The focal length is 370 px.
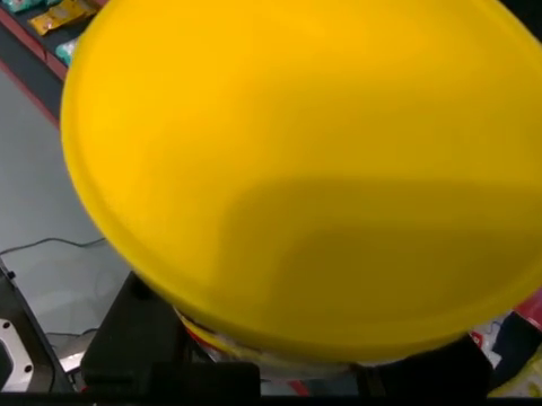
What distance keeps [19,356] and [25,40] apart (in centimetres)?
117.7

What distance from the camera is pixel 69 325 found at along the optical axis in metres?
1.153

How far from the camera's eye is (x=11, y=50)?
5.441 ft

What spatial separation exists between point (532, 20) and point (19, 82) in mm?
1842

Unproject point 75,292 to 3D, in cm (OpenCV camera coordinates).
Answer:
(-66.2, 30.5, 120.2)

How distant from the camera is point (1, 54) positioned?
1.652m

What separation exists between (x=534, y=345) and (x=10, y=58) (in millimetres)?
2137

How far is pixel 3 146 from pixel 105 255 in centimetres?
72.5

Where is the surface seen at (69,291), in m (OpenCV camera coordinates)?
(-0.683, 0.302, 1.203)

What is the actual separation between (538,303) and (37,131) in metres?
1.753

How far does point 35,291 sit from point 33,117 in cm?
80.9

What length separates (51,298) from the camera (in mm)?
1190

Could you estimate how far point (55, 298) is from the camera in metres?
1.190

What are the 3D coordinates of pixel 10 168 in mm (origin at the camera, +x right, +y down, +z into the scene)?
(-1063, -141, 1426)

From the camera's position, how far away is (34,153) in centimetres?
146.5

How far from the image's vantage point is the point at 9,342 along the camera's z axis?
1.231ft

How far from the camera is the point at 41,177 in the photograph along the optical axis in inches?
55.62

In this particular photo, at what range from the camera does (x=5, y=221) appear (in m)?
1.313
